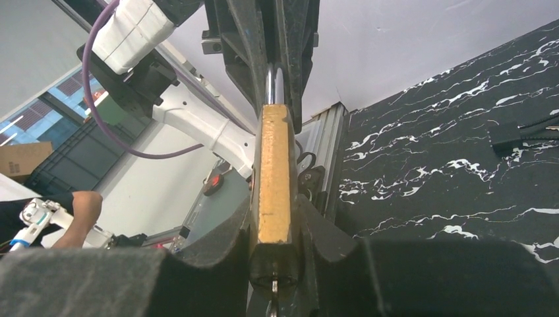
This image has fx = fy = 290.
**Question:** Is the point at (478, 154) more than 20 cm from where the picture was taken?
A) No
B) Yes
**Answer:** B

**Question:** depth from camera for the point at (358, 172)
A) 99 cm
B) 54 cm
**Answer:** B

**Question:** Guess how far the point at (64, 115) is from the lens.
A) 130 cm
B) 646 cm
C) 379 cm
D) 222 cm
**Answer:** D

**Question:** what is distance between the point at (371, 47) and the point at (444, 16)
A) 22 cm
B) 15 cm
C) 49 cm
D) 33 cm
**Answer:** B

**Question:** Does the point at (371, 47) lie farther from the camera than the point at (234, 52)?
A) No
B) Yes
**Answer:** B

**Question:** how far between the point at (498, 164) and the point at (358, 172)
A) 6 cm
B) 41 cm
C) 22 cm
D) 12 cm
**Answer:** C

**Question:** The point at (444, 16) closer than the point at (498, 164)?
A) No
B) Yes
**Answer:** A

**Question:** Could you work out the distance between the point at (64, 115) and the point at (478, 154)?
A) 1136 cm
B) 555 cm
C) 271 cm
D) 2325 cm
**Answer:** C

